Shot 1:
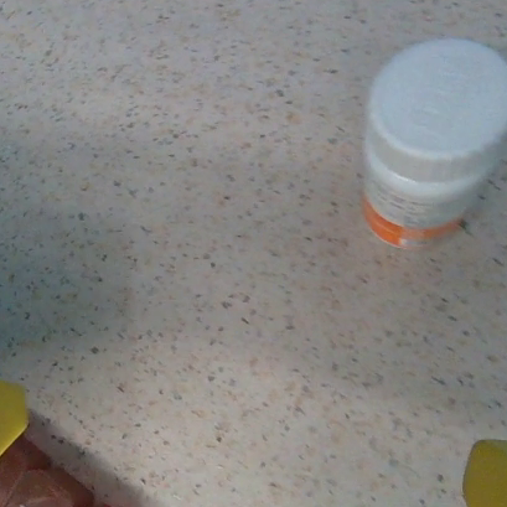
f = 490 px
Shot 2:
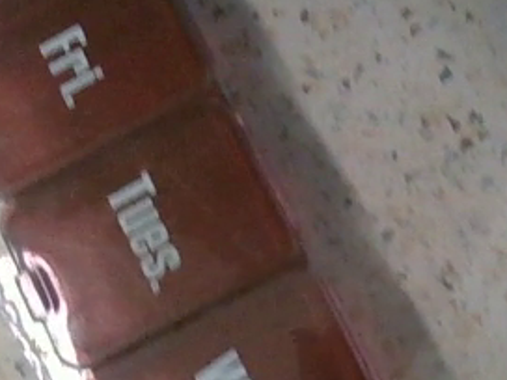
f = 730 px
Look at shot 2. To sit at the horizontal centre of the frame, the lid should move right.
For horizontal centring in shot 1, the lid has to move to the left.
